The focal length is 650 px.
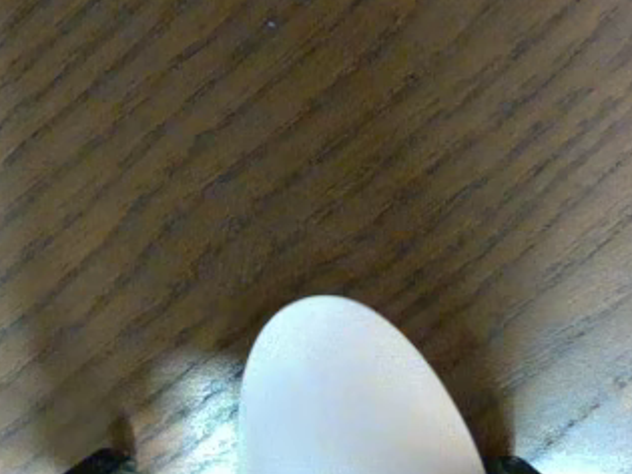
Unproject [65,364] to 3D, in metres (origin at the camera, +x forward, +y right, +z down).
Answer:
(0.091, -0.036, 0.018)

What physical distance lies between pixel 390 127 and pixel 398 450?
0.042 meters

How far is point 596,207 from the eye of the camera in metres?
0.083

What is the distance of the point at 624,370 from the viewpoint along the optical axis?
8.9 cm

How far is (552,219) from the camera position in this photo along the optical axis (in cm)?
8.4

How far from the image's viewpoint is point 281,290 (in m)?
0.087

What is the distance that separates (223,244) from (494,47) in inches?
1.62

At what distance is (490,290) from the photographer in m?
0.086

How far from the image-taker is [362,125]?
8.1 cm

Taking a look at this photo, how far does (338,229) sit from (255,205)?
0.43 inches

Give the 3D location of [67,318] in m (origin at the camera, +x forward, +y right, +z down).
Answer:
(0.089, -0.034, 0.011)

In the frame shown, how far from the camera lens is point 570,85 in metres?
0.079

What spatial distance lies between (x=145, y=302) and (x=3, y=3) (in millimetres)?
41

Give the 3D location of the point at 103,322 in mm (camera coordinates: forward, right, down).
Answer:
(89, -29, 12)

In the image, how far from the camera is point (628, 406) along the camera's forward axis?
91 mm

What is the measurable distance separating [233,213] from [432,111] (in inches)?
1.10

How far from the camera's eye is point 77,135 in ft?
0.270

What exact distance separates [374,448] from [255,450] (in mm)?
16
